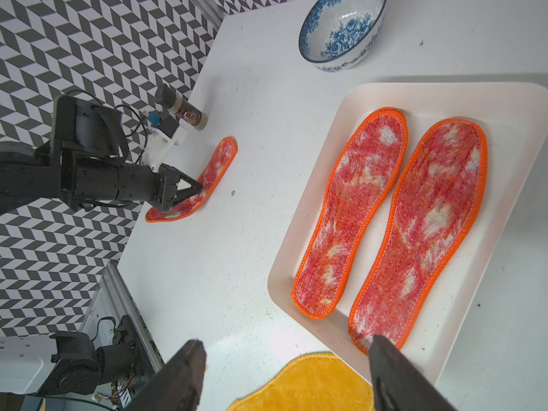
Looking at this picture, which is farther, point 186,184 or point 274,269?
point 186,184

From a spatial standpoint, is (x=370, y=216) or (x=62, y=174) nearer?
(x=370, y=216)

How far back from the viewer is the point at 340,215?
28.2 cm

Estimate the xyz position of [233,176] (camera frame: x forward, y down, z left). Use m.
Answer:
(0.434, -0.050, 0.076)

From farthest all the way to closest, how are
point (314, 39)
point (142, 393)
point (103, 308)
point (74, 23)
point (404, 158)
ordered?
point (103, 308) → point (74, 23) → point (314, 39) → point (404, 158) → point (142, 393)

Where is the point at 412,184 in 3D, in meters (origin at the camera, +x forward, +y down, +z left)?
(0.248, -0.021, -0.147)

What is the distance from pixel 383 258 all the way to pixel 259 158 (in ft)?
0.820

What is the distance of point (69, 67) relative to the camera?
18.75 inches

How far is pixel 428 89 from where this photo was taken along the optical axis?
249 mm

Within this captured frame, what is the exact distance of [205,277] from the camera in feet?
1.321

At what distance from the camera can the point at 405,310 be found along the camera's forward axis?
218 mm

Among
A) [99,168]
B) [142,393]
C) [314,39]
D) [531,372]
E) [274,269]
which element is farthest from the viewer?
[314,39]

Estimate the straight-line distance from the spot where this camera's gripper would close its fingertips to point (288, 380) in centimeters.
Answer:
23.1

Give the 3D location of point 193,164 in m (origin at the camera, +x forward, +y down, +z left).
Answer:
(0.522, -0.086, 0.183)

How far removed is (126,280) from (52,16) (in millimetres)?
528

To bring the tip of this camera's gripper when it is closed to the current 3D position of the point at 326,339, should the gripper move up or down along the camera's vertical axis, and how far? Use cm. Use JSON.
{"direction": "down", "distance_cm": 8.1}

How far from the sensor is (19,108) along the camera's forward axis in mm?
444

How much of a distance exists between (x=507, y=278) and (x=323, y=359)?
18.8cm

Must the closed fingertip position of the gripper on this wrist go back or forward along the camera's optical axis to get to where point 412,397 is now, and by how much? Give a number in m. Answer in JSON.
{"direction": "back", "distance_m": 0.039}

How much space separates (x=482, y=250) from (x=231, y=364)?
330 mm

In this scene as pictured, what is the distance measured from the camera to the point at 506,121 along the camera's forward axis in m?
0.224

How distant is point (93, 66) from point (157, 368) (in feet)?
1.962

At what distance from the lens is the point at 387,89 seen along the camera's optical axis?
0.908 ft

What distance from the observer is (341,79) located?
0.355 m

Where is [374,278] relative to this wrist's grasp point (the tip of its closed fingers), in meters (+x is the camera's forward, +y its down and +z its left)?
(0.152, 0.019, -0.109)

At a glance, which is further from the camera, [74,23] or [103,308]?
[103,308]

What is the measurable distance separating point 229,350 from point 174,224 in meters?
0.282
